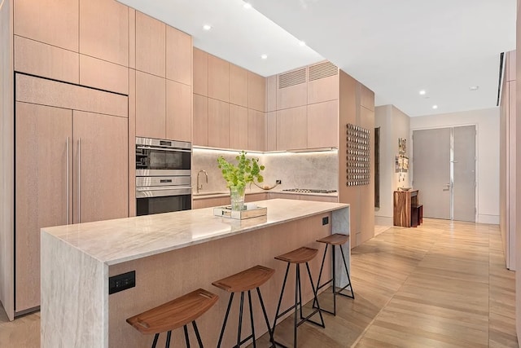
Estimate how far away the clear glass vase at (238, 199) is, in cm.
224.6
